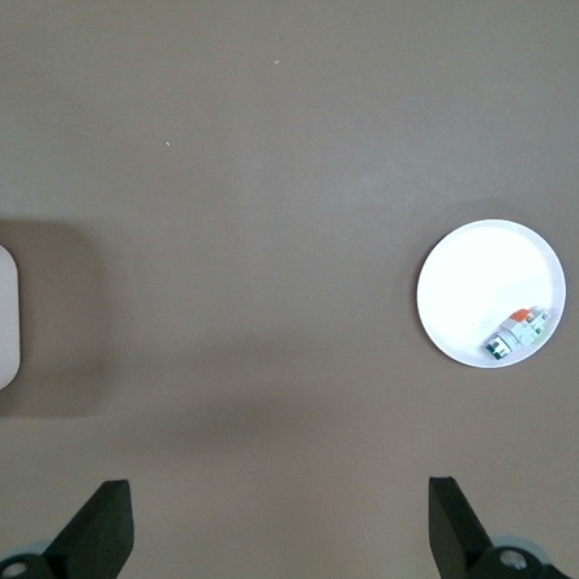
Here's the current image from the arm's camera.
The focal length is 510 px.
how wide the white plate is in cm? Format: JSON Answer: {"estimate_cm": 18.9}
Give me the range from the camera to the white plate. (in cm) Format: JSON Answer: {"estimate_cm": 64.1}
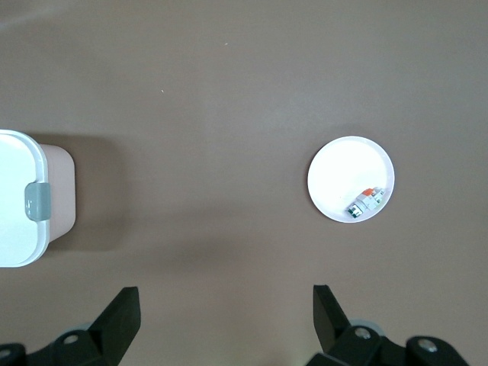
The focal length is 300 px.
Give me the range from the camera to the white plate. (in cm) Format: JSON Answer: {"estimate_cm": 64.0}
